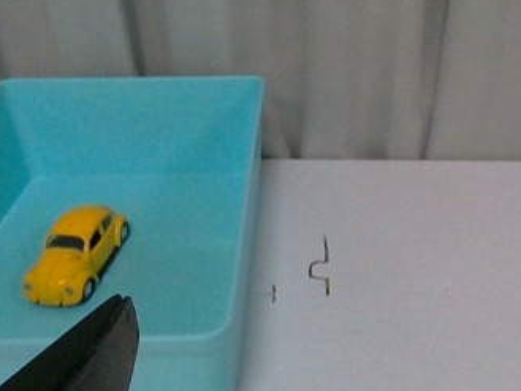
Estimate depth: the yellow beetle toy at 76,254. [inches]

17.6 inches

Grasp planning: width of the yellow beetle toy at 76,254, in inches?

1.8 inches

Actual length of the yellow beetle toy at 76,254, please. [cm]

8.2 centimetres

